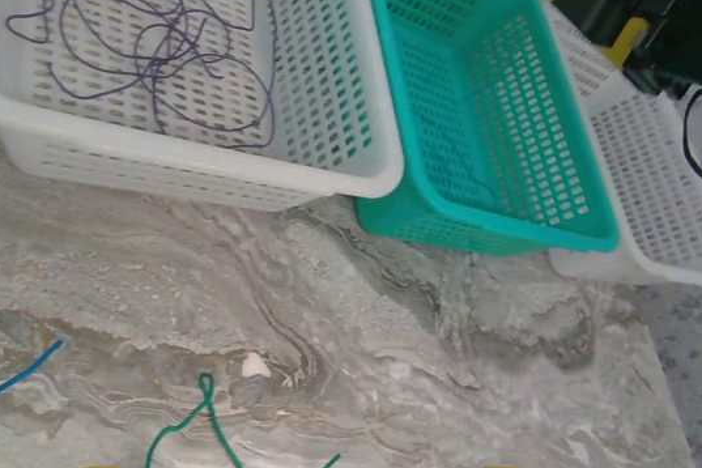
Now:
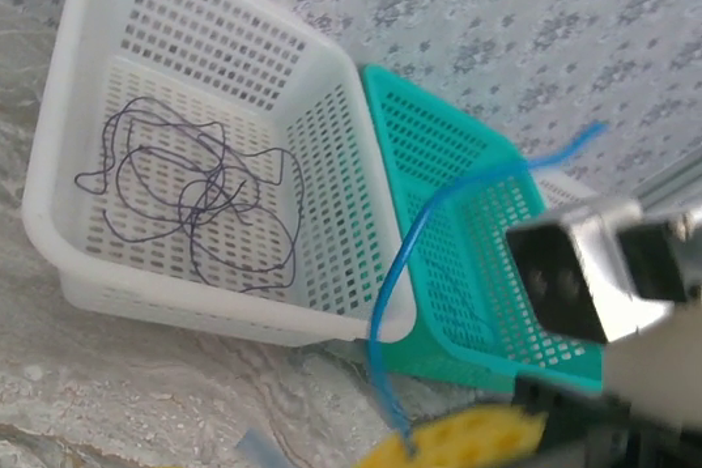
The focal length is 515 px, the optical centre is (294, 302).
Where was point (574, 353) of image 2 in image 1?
[577, 212]
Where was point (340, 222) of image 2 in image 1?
[321, 70]
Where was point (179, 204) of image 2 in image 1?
[136, 54]
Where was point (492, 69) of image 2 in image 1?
out of view
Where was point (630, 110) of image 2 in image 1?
out of view
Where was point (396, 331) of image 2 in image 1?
[381, 186]
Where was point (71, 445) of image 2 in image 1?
[38, 318]
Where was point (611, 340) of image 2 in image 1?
moved
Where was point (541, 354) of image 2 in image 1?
[542, 215]
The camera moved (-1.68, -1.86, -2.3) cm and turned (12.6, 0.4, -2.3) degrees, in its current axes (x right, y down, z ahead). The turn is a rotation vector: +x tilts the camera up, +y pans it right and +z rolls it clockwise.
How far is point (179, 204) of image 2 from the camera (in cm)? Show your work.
Same point in image 1: (136, 54)
Lens distortion: small
Without the rotation = (136, 54) rotated by (-12.6, -0.4, 2.3) degrees = (151, 176)
Disparity in x = 151 - 179 = -28 px
Pixels from centre = 151 - 294 = -143 px
Depth = (focal length · move right - pixels from centre · move ahead) / disparity = (515 · (-1.68) - (-143) · (-2.3)) / (-28) = (-865.2 - 328.9) / (-28) = -1194.1 / (-28) = 42.6 cm
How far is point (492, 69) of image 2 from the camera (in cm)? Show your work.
Same point in image 1: out of view, so can't triangulate
Depth ≈ 58.2 cm
